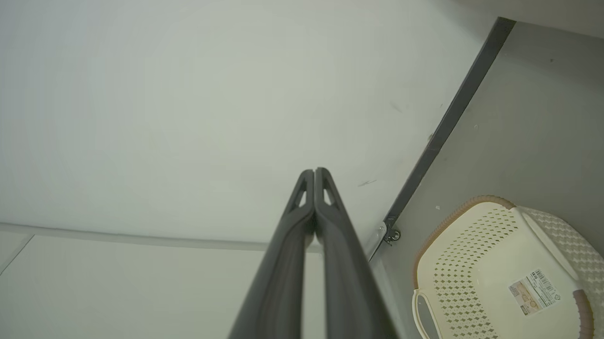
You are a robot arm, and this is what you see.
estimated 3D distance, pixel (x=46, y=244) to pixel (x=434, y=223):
43.7in
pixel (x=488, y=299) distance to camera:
18.0in
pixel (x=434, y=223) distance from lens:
25.0in
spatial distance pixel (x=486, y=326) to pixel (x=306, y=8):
26.7in
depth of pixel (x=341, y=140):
23.7in
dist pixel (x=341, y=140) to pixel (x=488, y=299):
17.8in
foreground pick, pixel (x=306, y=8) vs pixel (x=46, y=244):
pixel (x=306, y=8)
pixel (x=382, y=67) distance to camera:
19.3in
